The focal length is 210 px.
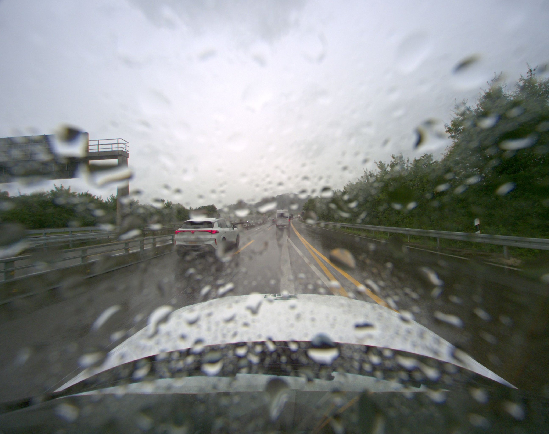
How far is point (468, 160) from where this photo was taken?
40.2 ft

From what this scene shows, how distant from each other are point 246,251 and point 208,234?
2.39 metres

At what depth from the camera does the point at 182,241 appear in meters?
7.12

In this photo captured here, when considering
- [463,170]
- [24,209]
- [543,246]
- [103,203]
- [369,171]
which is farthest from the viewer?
[103,203]

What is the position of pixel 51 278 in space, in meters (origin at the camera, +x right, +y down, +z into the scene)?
(-5.19, 1.42, 4.69)

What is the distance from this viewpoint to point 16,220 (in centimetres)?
2863

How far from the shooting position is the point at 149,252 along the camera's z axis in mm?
7068

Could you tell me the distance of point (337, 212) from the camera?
3787 centimetres

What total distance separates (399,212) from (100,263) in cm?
1981

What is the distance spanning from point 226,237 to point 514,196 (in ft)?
42.6

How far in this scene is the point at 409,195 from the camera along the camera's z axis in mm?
16993

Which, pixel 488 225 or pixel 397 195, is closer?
pixel 488 225

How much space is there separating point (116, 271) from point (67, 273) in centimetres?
171

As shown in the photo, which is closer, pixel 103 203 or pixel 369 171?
pixel 369 171

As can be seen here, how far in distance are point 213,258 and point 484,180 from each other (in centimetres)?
1506

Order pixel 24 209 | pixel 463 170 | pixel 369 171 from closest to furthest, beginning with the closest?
pixel 463 170 < pixel 369 171 < pixel 24 209

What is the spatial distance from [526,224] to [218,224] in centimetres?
1276

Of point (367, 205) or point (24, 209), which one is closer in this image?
point (367, 205)

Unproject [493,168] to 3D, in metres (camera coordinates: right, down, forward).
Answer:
(10.48, -2.26, 9.99)

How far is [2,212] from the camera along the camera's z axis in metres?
27.6

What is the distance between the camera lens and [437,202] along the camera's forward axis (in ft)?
44.9

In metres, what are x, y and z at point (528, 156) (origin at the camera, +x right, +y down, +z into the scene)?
(10.61, -2.46, 8.71)

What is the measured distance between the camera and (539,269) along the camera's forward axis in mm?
5647
